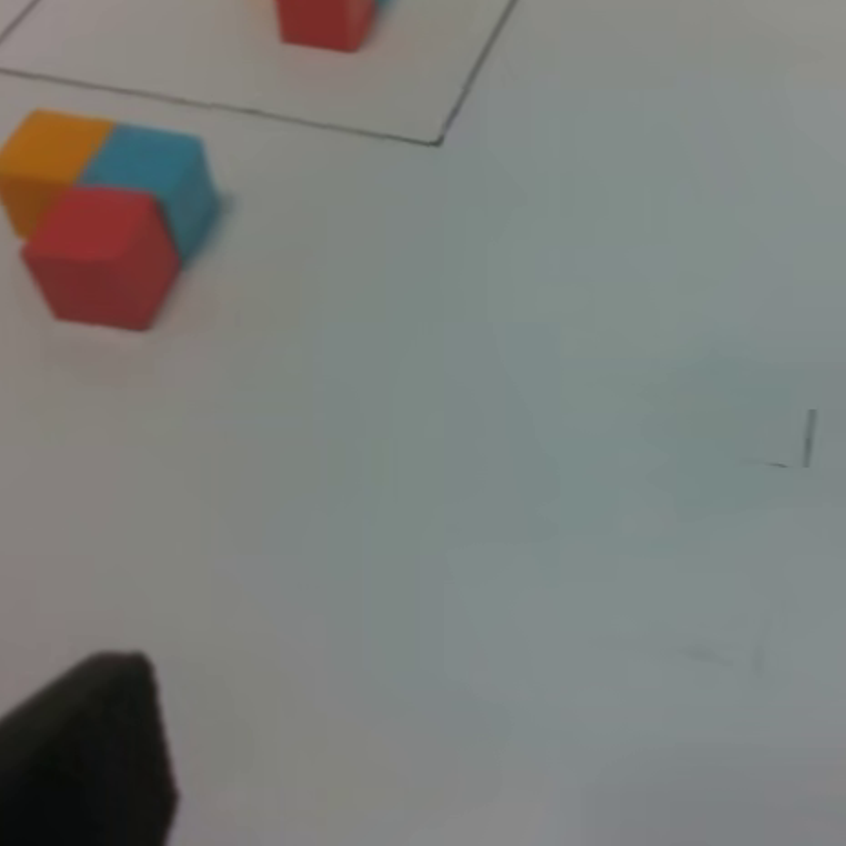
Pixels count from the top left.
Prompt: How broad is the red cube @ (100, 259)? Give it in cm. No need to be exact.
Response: 6 cm

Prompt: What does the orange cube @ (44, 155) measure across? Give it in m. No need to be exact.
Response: 0.05 m

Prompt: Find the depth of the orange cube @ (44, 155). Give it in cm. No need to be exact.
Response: 47 cm

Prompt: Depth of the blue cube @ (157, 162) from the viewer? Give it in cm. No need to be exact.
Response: 48 cm

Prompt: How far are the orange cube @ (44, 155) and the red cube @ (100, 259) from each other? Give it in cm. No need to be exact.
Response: 6 cm

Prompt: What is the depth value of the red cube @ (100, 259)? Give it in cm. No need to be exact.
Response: 45 cm

